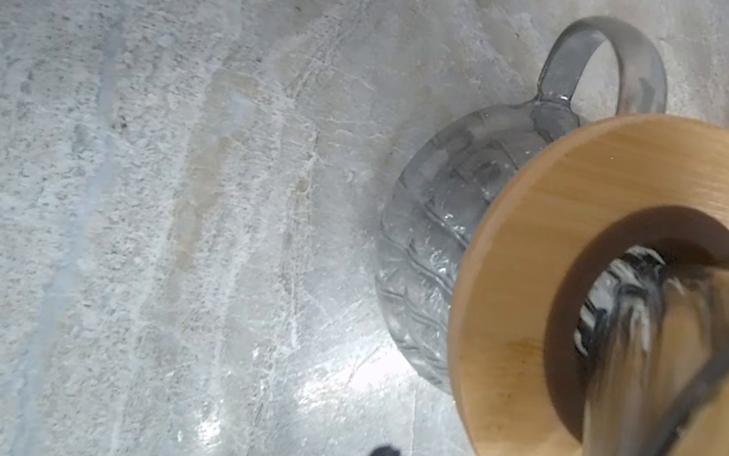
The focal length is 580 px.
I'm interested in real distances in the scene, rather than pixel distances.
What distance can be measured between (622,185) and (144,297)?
0.564ft

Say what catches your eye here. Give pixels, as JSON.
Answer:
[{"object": "grey textured glass mug", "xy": [430, 198]}]

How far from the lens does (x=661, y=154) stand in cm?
12.3

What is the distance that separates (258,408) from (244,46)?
0.125 m

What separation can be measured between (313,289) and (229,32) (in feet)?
0.302

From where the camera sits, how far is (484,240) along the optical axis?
127 millimetres

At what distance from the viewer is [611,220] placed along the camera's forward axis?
0.410ft

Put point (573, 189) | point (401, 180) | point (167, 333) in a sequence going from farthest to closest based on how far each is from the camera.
point (167, 333)
point (401, 180)
point (573, 189)

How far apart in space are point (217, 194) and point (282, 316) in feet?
0.158

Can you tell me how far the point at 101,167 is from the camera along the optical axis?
0.729ft

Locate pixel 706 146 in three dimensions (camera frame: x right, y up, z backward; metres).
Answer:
(0.081, 0.017, -0.124)

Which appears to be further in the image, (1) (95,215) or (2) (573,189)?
(1) (95,215)

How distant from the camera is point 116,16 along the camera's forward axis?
0.211 metres

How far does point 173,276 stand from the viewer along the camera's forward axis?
0.232 metres

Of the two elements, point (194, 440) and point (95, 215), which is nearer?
point (95, 215)

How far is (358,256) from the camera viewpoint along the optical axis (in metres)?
0.236

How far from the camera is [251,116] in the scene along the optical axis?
0.221 m

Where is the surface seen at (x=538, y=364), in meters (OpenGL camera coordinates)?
(0.040, -0.029, -0.131)
